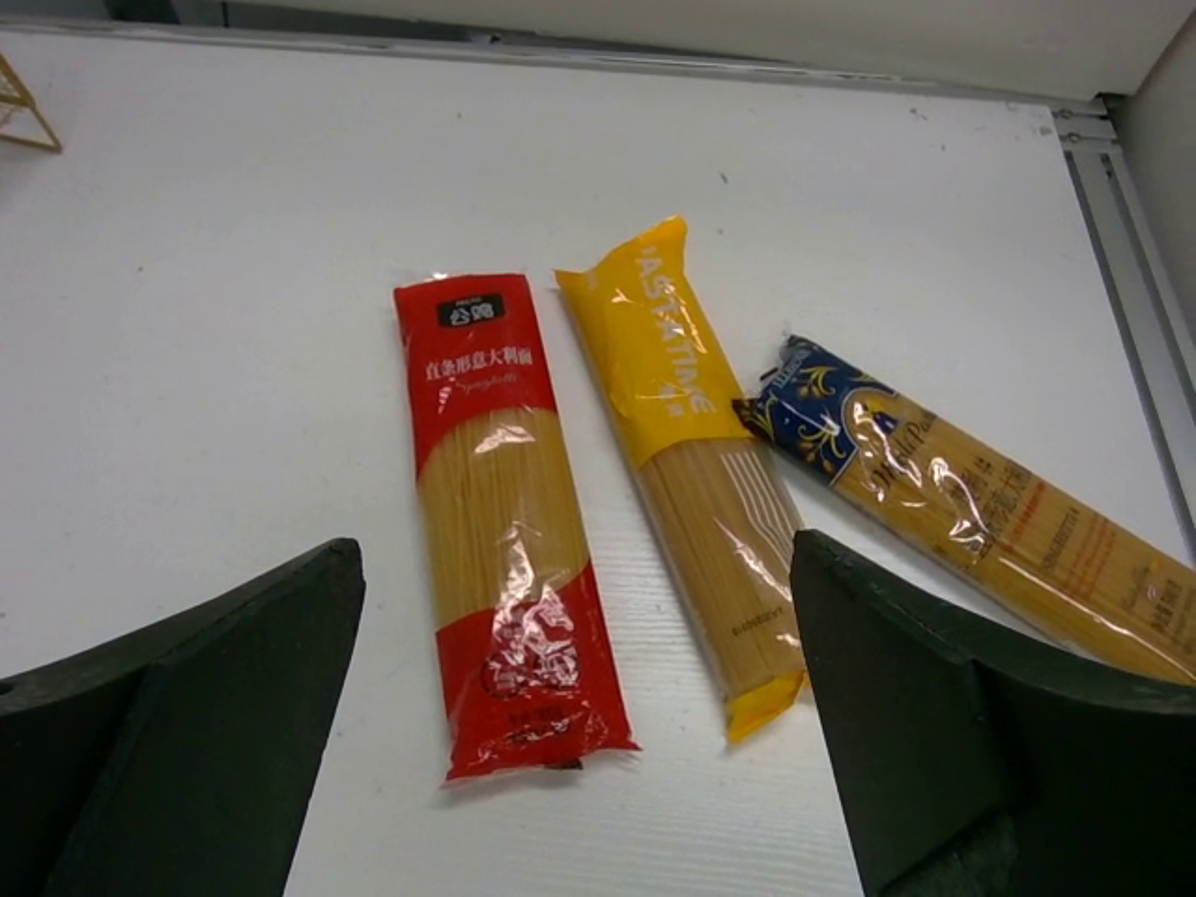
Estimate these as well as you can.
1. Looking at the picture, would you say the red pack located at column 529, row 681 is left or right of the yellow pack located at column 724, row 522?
left
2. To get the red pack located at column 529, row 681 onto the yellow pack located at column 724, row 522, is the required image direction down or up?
up
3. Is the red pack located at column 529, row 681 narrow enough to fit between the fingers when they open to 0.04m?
no
